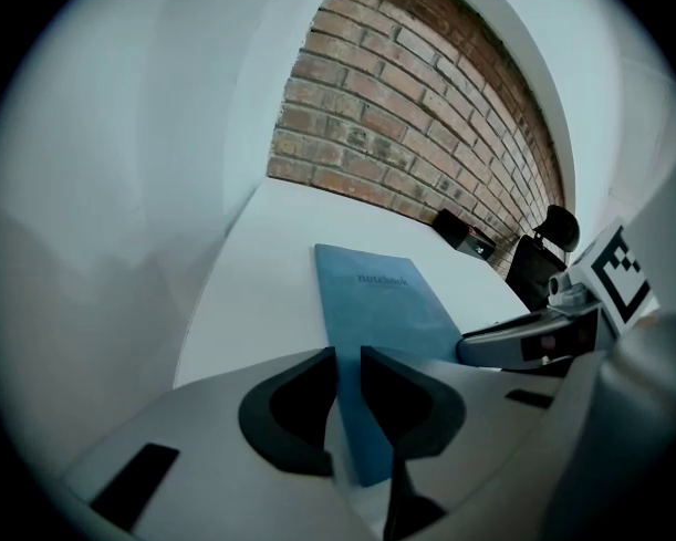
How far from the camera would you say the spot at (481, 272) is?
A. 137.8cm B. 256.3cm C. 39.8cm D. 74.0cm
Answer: C
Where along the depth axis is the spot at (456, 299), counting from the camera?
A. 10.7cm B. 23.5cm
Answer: B
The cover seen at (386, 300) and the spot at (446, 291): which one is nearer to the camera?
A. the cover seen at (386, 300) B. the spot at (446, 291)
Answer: A
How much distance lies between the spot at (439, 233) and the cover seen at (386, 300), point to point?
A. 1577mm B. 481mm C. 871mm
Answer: B
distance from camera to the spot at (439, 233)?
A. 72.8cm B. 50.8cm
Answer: B
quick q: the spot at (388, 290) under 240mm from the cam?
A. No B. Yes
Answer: B
